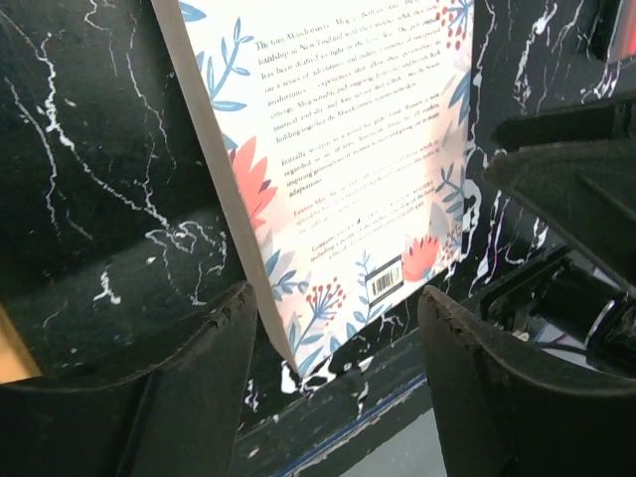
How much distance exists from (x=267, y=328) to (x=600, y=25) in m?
0.288

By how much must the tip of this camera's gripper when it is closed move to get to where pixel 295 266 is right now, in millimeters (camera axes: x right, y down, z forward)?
(-16, -7, 37)

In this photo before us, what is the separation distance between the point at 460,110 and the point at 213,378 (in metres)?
0.171

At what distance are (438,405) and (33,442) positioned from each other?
96 millimetres

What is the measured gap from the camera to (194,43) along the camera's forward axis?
0.413ft

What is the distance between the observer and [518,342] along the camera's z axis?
9.3 cm

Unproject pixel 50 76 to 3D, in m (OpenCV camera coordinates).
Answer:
(-0.081, -0.049, 0.134)

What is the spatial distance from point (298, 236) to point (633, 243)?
13.7cm

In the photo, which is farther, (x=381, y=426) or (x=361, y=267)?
(x=381, y=426)

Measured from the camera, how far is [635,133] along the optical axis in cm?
19.1

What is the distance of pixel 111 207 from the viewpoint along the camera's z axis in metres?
0.161

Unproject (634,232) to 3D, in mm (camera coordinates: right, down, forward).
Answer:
(127, -3, 163)

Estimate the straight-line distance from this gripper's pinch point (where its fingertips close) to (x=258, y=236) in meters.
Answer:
0.040

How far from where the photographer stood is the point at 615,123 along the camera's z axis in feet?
0.631

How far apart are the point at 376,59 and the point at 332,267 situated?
0.091 metres

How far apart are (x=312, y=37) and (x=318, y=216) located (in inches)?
2.71

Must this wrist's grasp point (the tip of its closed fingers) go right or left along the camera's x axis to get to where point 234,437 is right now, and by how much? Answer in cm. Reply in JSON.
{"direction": "left", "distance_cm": 3.0}

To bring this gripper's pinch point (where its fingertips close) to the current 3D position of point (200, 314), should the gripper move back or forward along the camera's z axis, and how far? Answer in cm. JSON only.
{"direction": "back", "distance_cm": 3.3}

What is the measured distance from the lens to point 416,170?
0.207 metres

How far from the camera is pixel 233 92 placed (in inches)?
5.46

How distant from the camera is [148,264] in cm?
17.9

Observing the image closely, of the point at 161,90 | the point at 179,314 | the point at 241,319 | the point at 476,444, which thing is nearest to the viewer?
the point at 476,444

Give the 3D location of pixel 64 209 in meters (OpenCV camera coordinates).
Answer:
(-0.087, -0.010, 0.152)

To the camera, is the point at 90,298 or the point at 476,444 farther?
the point at 90,298

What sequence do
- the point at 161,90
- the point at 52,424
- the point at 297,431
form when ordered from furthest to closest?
the point at 297,431 → the point at 161,90 → the point at 52,424

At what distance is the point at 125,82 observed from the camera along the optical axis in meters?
0.146
